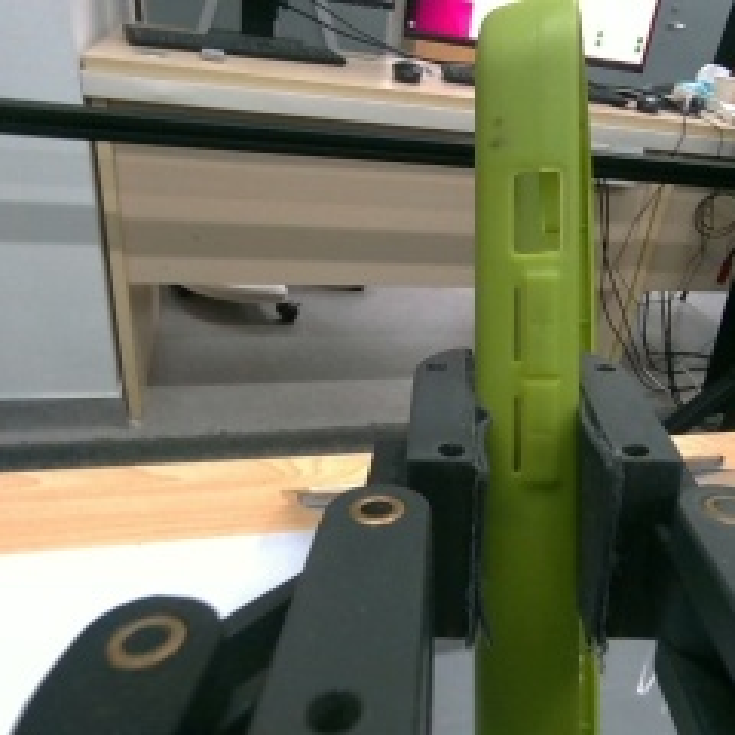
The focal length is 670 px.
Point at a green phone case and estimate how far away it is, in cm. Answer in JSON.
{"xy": [537, 369], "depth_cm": 9.1}
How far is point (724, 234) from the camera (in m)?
1.657
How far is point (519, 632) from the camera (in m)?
0.092
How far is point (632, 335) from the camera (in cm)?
179.4
